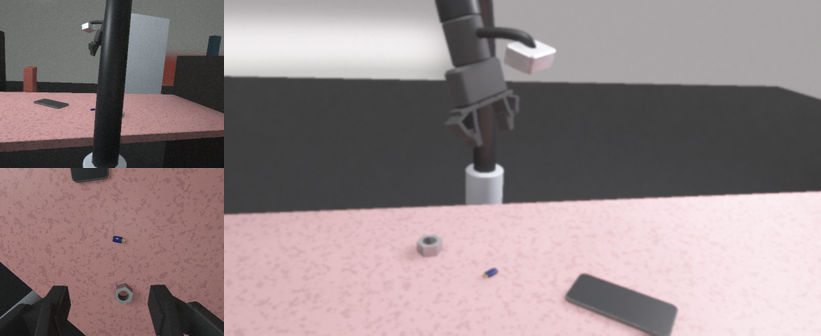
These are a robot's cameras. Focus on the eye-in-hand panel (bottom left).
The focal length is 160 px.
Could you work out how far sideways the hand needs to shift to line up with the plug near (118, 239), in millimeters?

From here, 21 mm right.

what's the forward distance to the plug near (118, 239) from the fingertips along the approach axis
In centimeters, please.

Looks like 21.8 cm.

